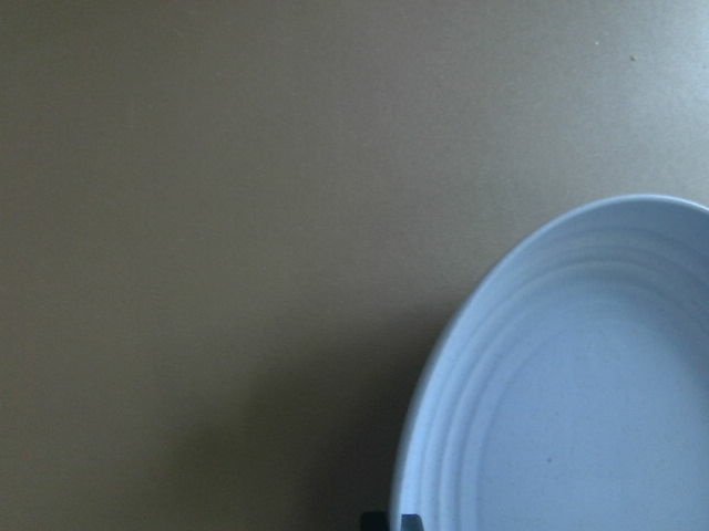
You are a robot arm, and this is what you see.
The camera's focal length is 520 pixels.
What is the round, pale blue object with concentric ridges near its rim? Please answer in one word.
Plate
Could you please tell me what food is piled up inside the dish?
There is no food in the visible part of the dish; it looks empty.
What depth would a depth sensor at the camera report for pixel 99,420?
18.5 centimeters
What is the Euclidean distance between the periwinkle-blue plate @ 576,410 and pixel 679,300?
6.9 centimeters
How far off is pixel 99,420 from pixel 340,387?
9.5 centimeters
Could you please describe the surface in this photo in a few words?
A plain, smooth greyish-brown surface
